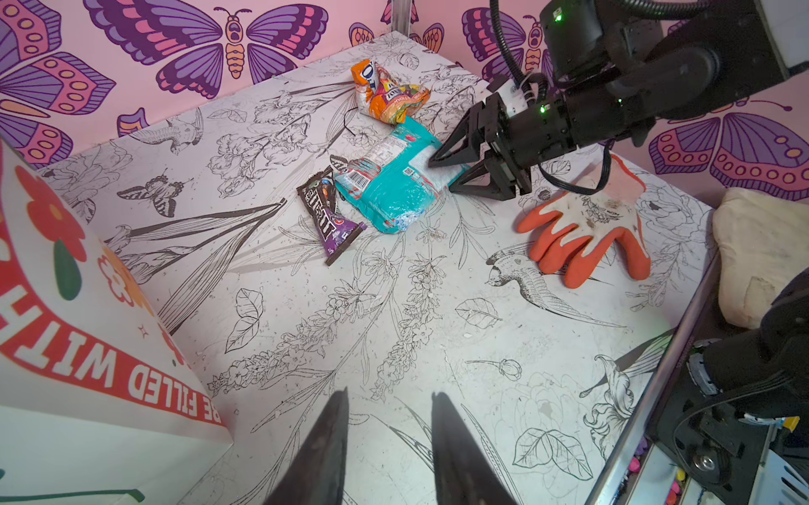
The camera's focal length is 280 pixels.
**How far ahead of the fingertips, along the gripper's axis, is the teal packet? (in metres) No need to be exact.**
0.31 m

**Would a 0.2 m advance of the TCP along its approach vector fall short of the orange glove?**
Yes

